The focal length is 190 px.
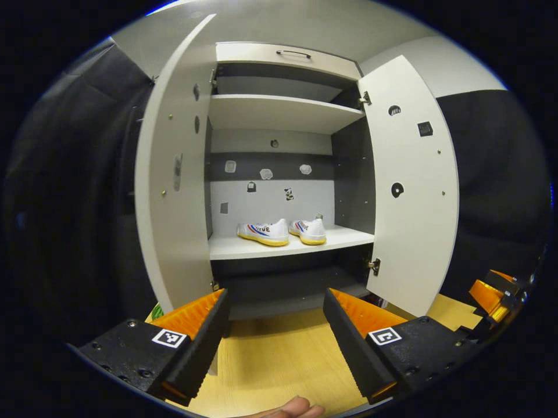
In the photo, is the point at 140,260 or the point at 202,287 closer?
the point at 202,287

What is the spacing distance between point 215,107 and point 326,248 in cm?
51.9

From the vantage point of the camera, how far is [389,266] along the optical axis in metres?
0.40

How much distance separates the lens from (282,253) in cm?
42.3

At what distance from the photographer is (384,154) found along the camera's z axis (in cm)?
41.9

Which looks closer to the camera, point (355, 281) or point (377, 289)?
point (377, 289)

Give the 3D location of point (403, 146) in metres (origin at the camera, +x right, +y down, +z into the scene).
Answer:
(0.297, -0.169, 0.346)

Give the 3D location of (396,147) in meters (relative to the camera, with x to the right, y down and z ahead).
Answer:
(0.292, -0.173, 0.370)

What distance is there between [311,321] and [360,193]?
0.49 m

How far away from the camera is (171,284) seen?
0.500ft

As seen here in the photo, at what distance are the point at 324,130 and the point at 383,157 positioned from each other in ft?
1.01

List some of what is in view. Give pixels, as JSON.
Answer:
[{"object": "shoe cabinet", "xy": [281, 55]}]

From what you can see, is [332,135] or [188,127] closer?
[188,127]

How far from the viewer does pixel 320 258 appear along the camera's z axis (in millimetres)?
698

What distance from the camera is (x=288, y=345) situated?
14.61 inches

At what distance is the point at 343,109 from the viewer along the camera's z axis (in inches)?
18.23

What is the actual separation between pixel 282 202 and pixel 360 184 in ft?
0.95

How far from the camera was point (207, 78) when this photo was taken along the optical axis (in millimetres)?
286
